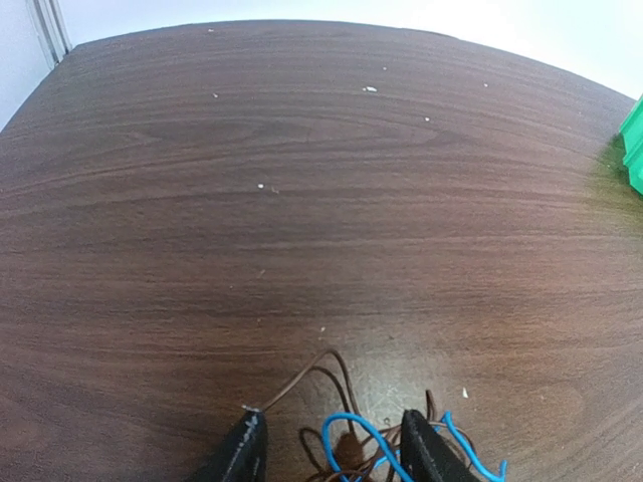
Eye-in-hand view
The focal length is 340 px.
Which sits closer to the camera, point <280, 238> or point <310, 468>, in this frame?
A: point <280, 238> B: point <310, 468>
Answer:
B: point <310, 468>
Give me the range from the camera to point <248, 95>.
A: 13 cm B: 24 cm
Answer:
B: 24 cm
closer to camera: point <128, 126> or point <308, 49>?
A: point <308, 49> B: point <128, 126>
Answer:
B: point <128, 126>
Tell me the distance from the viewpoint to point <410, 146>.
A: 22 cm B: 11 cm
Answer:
A: 22 cm
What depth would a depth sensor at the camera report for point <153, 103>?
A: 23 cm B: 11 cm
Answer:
A: 23 cm
